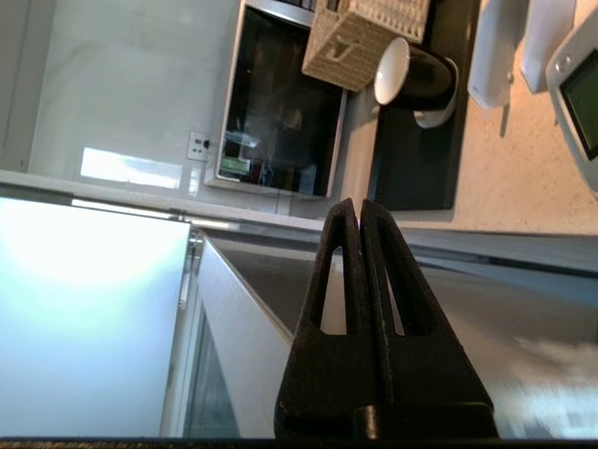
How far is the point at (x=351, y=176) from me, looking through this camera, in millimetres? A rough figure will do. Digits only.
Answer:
901
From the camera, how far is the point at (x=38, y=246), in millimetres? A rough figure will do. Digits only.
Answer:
573
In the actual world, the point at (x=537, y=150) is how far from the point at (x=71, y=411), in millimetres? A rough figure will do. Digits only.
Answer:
696
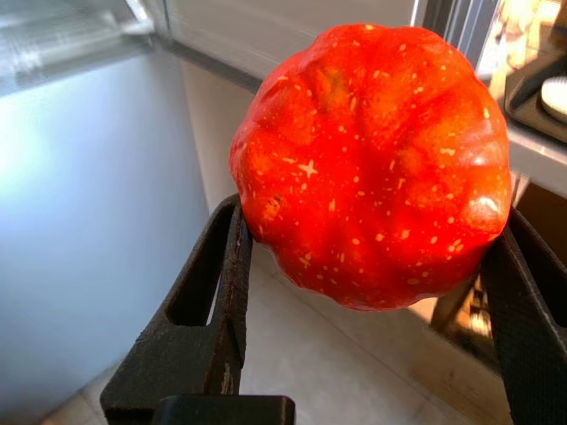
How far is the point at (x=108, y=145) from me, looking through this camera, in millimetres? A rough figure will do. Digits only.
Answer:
804
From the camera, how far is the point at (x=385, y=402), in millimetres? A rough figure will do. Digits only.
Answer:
1053
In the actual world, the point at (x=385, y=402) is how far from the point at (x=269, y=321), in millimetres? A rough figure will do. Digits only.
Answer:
406
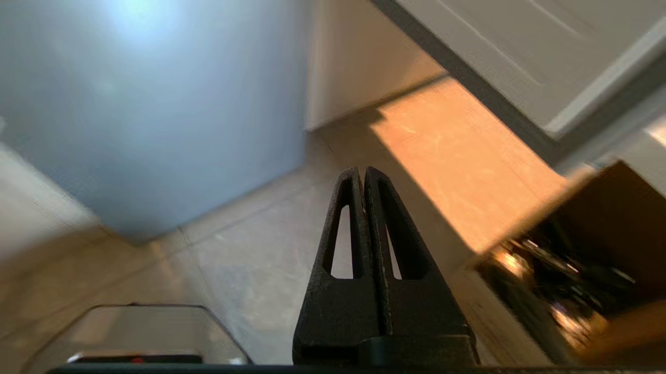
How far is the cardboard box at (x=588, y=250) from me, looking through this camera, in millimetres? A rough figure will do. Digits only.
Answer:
1088
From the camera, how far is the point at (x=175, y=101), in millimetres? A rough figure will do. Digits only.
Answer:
687
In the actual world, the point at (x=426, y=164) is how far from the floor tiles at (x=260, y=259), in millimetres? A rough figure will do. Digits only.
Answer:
729
